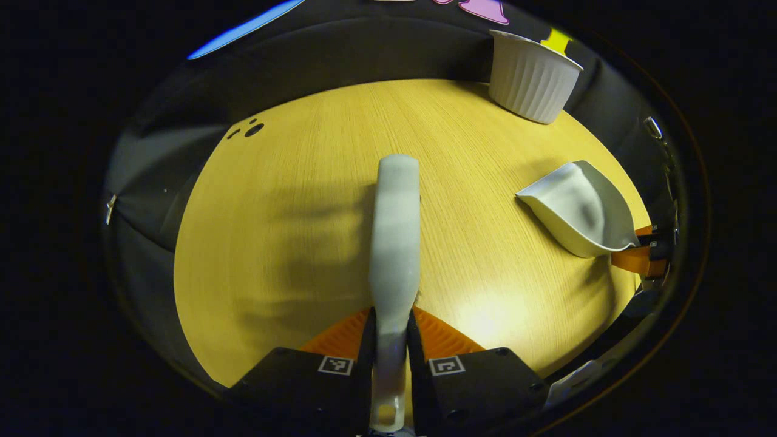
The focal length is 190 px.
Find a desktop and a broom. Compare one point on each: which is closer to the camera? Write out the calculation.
Desktop: pixel (291, 200), depth ~ 20.8 cm
Broom: pixel (395, 243), depth ~ 10.7 cm
Comparison: 10.7 < 20.8
Closer: broom
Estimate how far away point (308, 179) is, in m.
0.220
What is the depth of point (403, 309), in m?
0.098
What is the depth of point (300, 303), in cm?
15.3
